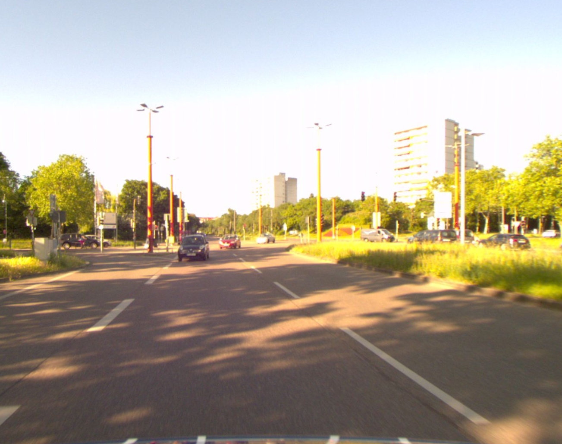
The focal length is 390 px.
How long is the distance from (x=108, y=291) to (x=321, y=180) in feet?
110

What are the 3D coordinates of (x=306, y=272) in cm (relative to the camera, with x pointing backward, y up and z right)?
(-1541, -197, 73)

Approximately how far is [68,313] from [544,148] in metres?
77.0

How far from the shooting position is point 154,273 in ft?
52.5

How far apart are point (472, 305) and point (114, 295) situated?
8.65 m

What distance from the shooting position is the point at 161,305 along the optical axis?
8.98 meters

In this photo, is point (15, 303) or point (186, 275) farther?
point (186, 275)

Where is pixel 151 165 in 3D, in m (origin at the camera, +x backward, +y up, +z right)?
(-32.54, 4.86, -11.48)

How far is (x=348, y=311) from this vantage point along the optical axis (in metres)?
8.28

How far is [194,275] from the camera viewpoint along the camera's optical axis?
50.0ft

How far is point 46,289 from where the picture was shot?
11366 mm

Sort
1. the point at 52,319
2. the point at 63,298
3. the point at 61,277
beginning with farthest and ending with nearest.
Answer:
the point at 61,277 > the point at 63,298 > the point at 52,319

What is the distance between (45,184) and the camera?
147ft

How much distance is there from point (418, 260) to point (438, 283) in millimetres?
2466

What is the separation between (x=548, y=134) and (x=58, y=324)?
77.9 metres

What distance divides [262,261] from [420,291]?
1207 centimetres

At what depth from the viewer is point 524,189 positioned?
6862 centimetres

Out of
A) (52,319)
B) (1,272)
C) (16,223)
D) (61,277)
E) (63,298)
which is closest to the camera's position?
(52,319)

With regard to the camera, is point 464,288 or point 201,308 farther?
point 464,288

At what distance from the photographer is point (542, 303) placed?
825 cm

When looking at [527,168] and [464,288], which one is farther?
[527,168]

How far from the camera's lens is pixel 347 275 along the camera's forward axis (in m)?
14.4

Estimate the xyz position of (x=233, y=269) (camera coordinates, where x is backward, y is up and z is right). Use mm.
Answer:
(-17525, -2136, -2326)
